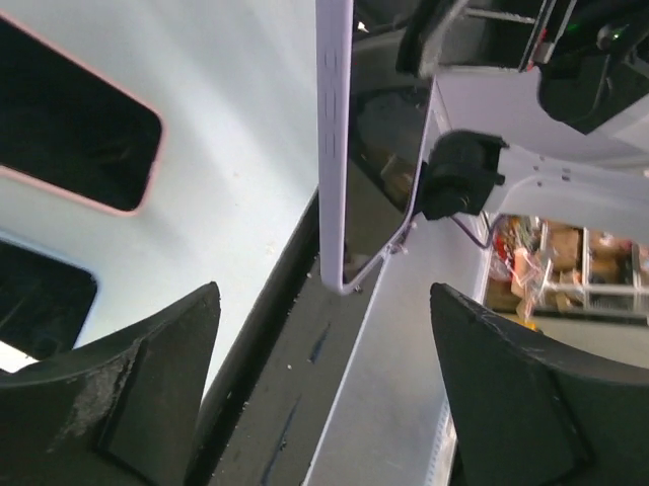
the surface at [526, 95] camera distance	0.66m
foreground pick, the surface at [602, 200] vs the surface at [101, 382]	The surface at [101, 382]
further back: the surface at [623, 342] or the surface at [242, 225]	The surface at [623, 342]
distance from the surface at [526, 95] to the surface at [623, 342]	4.18m
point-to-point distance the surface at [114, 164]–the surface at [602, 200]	0.42m
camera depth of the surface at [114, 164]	0.23m
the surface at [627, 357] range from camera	3.78m
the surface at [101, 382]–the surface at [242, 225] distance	0.26m
